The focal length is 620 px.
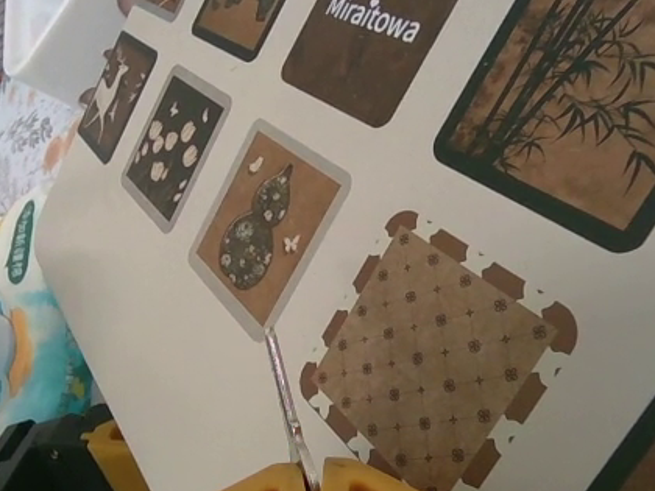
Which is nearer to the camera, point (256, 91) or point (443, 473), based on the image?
point (443, 473)

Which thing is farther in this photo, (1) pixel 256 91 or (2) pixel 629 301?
(1) pixel 256 91

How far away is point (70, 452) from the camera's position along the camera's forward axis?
0.691 feet

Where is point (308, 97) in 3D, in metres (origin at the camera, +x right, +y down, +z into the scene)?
(-0.004, -0.032, 0.133)

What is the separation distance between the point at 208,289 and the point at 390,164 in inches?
2.15

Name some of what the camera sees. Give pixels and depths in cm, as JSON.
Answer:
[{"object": "key", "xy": [286, 402], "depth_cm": 11.2}]

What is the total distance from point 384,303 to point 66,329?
0.229m

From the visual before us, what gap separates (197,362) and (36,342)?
18.6 centimetres

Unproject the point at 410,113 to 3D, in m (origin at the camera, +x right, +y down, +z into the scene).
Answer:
(0.015, -0.024, 0.112)

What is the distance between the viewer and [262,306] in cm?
12.7

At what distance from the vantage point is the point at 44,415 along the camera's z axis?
0.274 m

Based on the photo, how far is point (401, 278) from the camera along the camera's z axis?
104 millimetres

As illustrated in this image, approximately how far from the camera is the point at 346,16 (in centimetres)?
13.1

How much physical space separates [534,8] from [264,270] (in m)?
0.069

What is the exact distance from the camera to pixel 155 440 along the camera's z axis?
14.4 centimetres

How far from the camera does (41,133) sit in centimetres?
49.5

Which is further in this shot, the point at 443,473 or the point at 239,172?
the point at 239,172

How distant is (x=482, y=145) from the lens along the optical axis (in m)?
0.100
